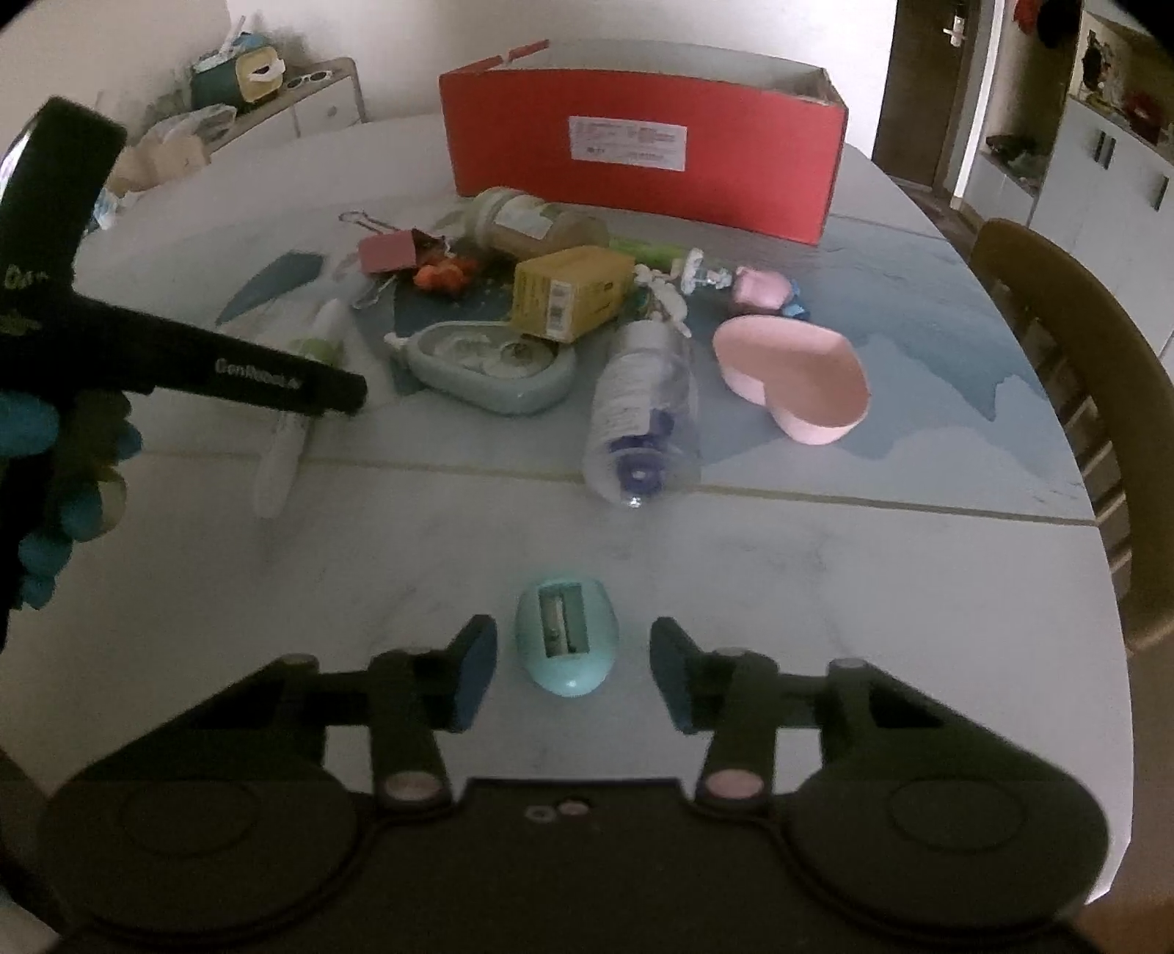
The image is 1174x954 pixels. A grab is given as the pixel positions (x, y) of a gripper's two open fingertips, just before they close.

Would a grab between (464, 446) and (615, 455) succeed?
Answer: No

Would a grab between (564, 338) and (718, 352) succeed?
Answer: No

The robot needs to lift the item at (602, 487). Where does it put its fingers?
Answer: [[564, 429], [721, 427]]

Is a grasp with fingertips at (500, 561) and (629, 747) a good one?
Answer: Yes

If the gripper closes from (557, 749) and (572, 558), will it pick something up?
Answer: Yes

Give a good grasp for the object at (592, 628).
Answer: [[484, 659], [653, 637]]

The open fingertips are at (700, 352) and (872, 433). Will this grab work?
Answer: Yes

